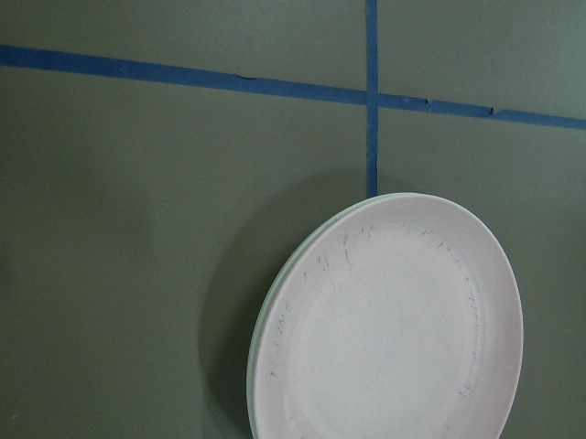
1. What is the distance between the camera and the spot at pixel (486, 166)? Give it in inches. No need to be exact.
14 in
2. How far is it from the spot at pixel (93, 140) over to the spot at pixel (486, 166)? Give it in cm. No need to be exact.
30 cm
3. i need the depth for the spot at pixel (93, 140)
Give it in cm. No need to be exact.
23 cm
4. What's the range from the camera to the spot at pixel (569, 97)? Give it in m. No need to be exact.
0.40 m
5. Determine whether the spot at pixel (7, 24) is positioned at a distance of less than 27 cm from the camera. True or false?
true
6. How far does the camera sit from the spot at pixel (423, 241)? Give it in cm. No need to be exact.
30 cm
